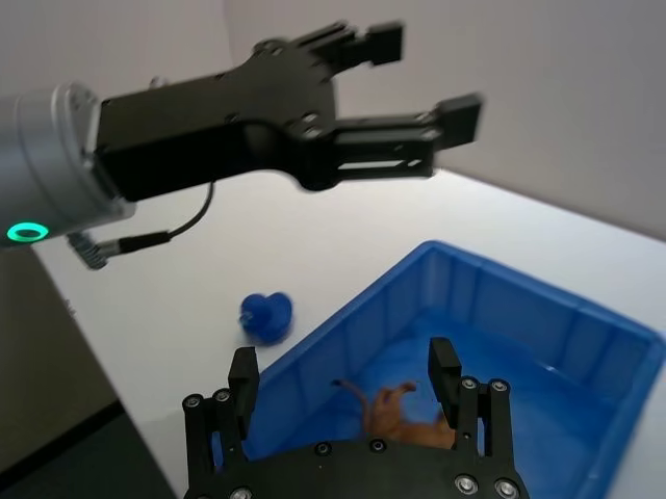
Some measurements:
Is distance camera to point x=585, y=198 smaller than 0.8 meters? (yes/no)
yes
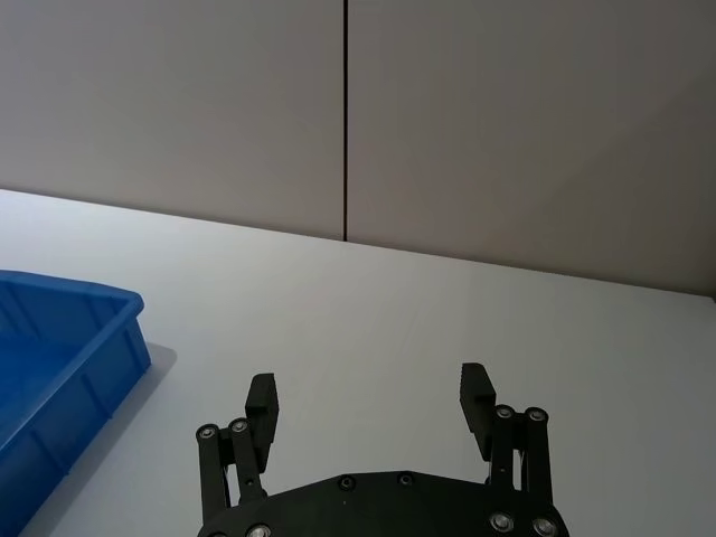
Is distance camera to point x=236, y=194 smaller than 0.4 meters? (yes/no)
no
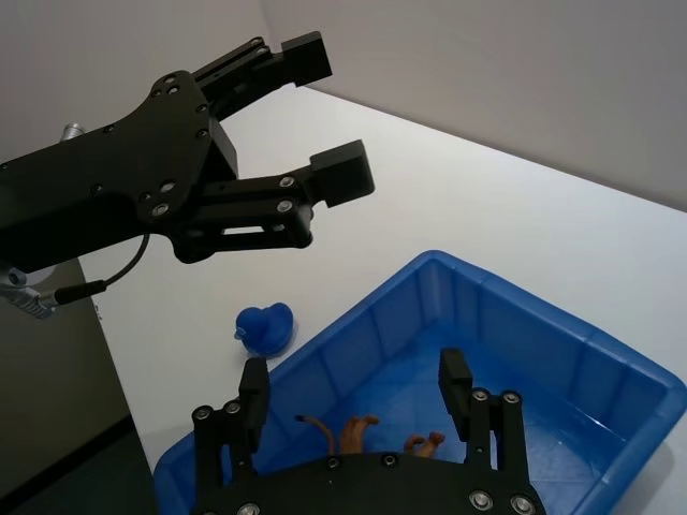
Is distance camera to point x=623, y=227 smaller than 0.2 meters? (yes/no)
no
